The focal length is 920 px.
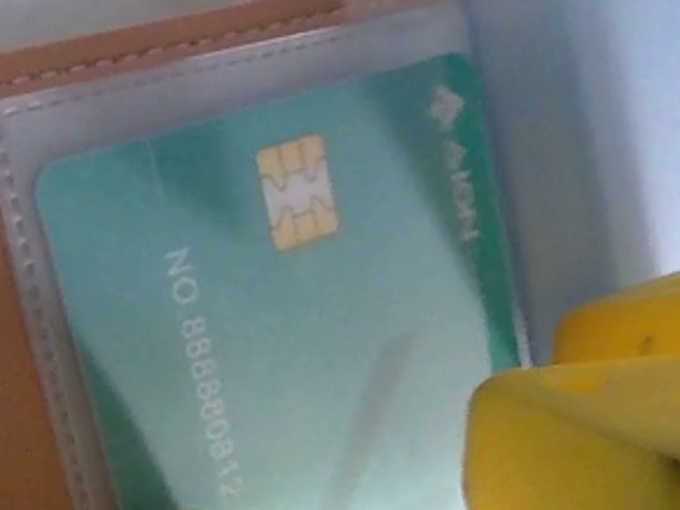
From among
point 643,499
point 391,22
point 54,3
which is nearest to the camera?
point 643,499

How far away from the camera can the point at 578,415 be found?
77 millimetres

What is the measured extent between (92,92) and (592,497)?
5.9 centimetres

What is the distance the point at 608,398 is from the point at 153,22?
0.195 ft

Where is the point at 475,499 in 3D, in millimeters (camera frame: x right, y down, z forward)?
(13, 25, 97)

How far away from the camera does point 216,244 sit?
9.6 cm

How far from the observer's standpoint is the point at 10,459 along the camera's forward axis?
0.085 metres

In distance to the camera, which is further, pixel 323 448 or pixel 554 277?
pixel 554 277

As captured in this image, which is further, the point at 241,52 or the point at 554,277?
the point at 554,277

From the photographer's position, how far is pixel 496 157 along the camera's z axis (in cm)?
12.1

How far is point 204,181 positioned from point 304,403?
0.027m

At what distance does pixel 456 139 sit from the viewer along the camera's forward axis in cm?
11.6

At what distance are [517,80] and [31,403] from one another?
7.5 centimetres

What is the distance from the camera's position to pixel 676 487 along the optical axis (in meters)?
0.064

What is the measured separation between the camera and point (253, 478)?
99 millimetres

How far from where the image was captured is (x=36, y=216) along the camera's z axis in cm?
8.6

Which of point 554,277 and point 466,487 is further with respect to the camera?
point 554,277

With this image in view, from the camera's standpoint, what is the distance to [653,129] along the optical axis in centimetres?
13.9

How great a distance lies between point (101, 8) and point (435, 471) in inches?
2.63

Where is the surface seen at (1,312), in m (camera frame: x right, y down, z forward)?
(-0.032, 0.006, 0.085)

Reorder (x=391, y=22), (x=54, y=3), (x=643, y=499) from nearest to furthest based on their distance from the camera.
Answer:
(x=643, y=499) < (x=54, y=3) < (x=391, y=22)

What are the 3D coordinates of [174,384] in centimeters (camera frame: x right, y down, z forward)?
(-1.7, 1.3, 9.3)

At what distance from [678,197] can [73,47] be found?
9.2cm
